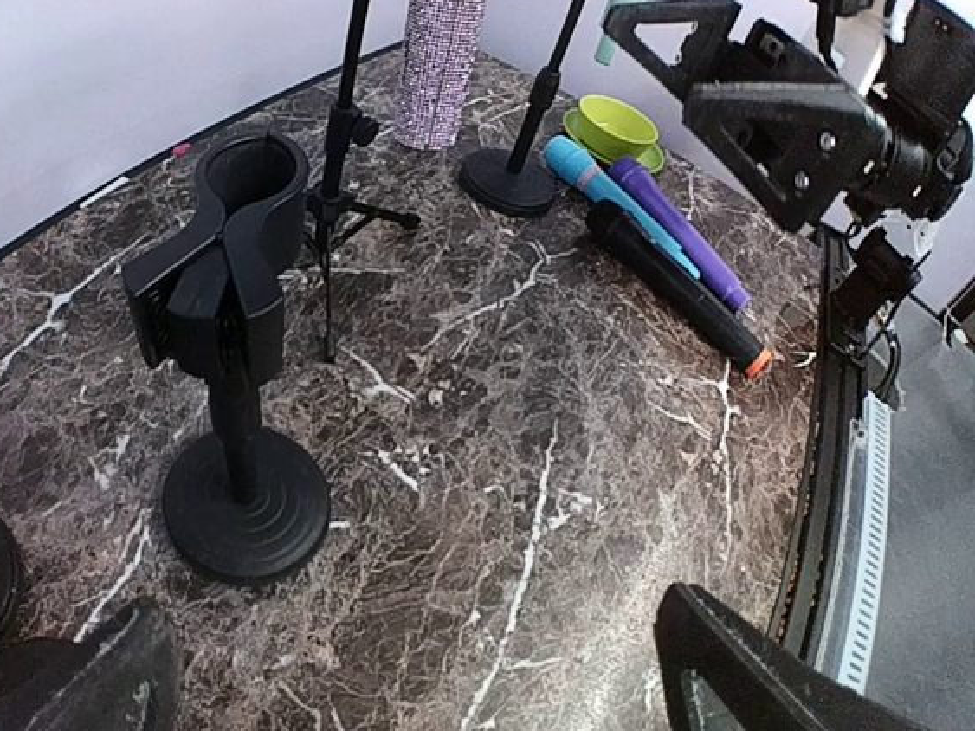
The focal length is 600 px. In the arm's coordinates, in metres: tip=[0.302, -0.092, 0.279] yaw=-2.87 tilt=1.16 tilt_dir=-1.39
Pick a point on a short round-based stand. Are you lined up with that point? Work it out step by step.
Short round-based stand: pixel (245, 501)
Spot straight below the gripper: (326, 718)
Offset right in the picture ≈ -0.058 m
Offset up in the picture ≈ 0.125 m
Picture right, in the arm's axes = (cos(yaw), sin(yaw)) = (cos(-2.87), sin(-2.87)) = (-0.963, -0.268)
Picture up, in the arm's axes = (-sin(yaw), cos(yaw)) = (0.268, -0.963)
Move = offset right × picture right + offset up × picture up = -0.058 × (-0.963, -0.268) + 0.125 × (0.268, -0.963) = (0.089, -0.105) m
New position = tip + move = (0.302, -0.092) + (0.089, -0.105) = (0.391, -0.197) m
Distance to move = √(0.089² + (-0.105)²) = 0.138 m
Lined up (within 0.02 m)? 0.138 ≥ 0.02, so no
